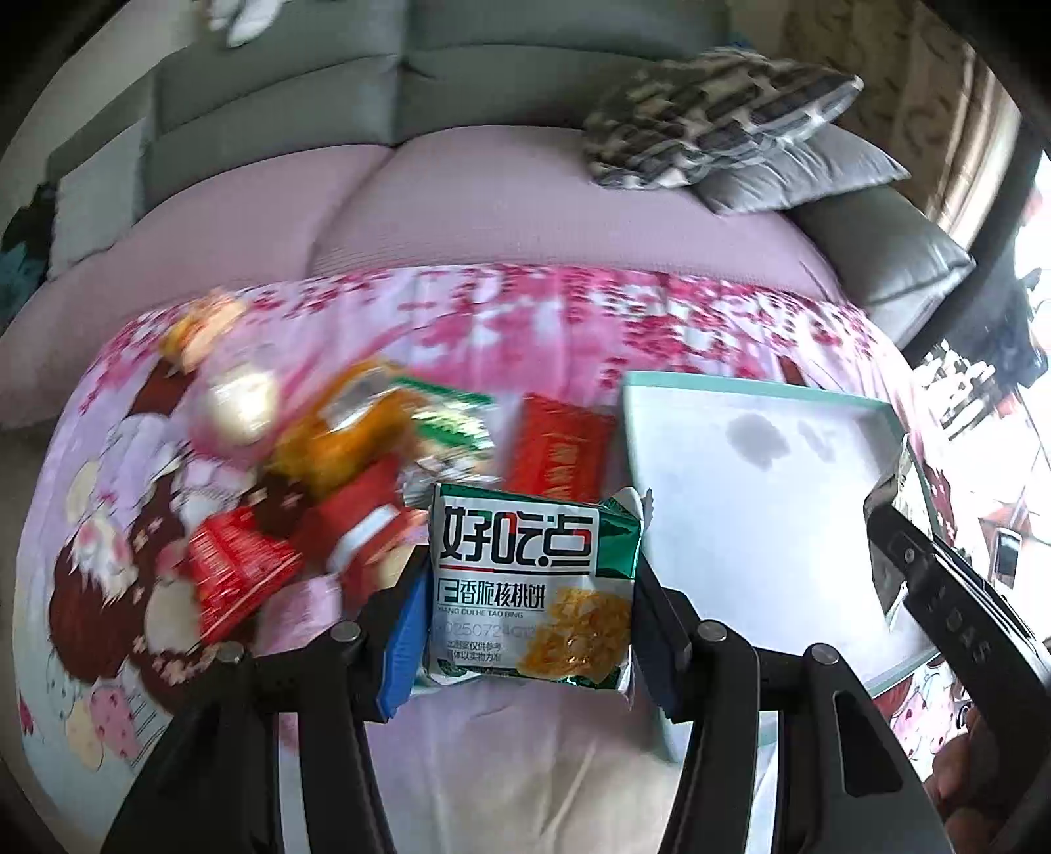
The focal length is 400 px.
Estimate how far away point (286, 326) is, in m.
0.297
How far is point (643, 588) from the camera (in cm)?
9.4
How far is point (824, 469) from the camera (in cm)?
25.3
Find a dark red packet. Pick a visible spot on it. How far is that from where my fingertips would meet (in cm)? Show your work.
Where the fingertips would meet: at (523, 557), depth ~ 13.1 cm
Dark red packet: at (563, 440), depth ~ 24.6 cm
Ahead = object depth - fingertip depth = 24.6 - 13.1 = 11.5 cm
Right of the fingertips ~ 2.5 cm
Down from the fingertips ~ -4.2 cm
Straight-line distance = sqrt(ahead**2 + right**2 + down**2) = sqrt(11.5**2 + 2.5**2 + (-4.2)**2) = 12.5 cm
